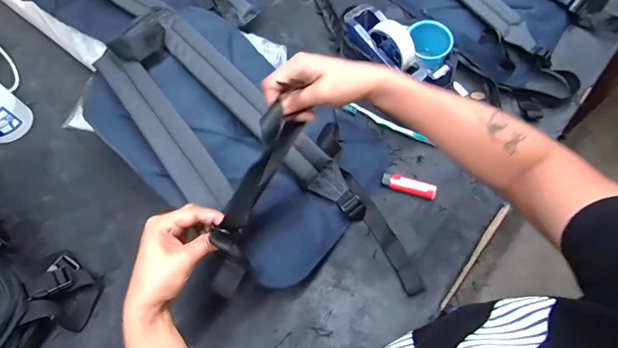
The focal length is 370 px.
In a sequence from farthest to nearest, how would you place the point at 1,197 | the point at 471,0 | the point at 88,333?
the point at 471,0
the point at 1,197
the point at 88,333

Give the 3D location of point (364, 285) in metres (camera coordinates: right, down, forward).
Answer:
(0.077, 0.153, 0.503)

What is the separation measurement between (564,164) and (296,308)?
1.169ft

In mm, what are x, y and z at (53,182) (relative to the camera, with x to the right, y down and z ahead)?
(-412, 13, 591)

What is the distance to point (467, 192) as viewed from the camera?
1.822 feet

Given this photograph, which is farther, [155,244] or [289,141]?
[289,141]

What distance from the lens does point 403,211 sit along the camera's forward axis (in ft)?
1.799

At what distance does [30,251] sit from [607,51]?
104.0 centimetres

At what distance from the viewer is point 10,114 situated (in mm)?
598

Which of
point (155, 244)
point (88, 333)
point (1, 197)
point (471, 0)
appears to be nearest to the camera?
point (155, 244)

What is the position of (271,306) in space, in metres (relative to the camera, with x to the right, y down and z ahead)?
(-0.051, 0.183, 0.504)

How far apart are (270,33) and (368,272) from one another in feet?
1.625

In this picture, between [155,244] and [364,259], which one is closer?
[155,244]

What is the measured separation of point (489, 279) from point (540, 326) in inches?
46.64

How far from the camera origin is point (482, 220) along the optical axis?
0.539m

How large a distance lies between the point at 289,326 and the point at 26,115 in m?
0.568

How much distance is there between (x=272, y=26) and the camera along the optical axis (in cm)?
74.0

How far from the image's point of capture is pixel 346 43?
23.77 inches

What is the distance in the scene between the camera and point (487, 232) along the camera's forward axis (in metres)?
0.532

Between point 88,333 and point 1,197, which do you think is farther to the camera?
point 1,197

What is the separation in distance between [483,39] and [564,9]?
196 millimetres

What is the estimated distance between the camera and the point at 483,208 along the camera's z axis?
1.785 ft

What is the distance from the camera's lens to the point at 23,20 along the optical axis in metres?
0.747
